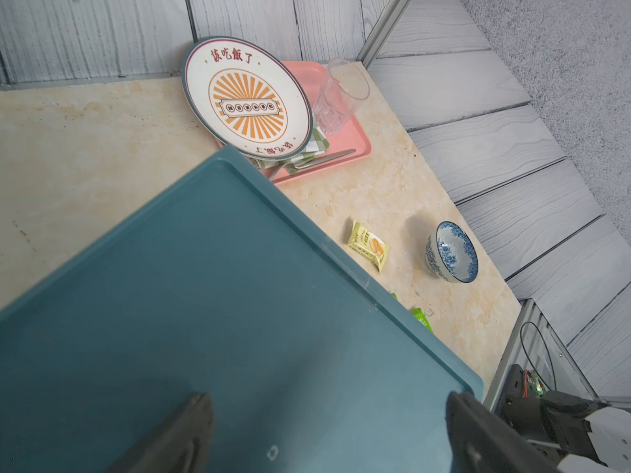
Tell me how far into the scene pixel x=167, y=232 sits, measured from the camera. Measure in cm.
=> 11.0 cm
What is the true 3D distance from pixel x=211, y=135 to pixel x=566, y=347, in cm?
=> 92.3 cm
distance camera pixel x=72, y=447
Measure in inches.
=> 3.0 in
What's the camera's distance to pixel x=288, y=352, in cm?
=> 11.3 cm
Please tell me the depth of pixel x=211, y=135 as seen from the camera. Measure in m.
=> 0.391 m
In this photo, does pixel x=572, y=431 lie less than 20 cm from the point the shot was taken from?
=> no
